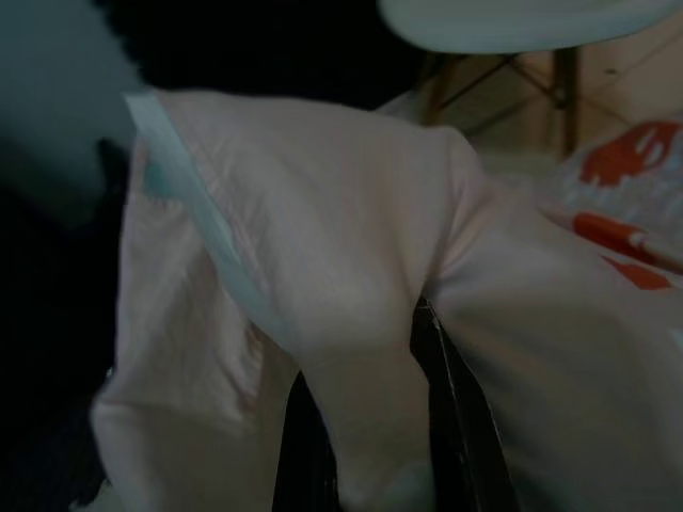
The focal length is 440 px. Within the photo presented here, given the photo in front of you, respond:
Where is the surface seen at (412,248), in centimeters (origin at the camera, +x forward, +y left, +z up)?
(9.2, -1.4, 0.2)

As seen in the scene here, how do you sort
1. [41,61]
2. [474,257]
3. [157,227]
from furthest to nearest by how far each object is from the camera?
[41,61] > [157,227] > [474,257]

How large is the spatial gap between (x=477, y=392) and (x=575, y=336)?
3.8 centimetres

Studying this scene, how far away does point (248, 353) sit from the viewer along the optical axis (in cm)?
13.5

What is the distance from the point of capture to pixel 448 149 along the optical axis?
118mm

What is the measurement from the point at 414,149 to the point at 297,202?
48 millimetres

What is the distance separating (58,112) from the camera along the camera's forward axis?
84.0cm

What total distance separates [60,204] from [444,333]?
105.9 centimetres

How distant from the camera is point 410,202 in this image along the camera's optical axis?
0.329ft

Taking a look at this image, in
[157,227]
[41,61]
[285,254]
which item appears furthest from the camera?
[41,61]

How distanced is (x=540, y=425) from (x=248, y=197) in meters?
0.071

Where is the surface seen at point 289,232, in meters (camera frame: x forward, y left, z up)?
(0.073, 0.009, 0.004)

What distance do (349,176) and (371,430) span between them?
49 mm

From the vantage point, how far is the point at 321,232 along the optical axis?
0.238 ft

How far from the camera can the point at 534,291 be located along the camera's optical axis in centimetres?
10.0

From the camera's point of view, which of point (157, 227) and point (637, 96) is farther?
point (637, 96)

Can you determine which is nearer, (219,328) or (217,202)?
(217,202)

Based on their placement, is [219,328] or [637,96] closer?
[219,328]

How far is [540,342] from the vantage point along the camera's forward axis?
9.4cm

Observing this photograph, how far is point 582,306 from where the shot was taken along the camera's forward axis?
3.85 inches

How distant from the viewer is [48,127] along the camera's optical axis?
850mm

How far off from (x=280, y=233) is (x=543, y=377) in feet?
0.202

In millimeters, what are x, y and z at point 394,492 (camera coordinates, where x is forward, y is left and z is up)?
(62, -7, -34)
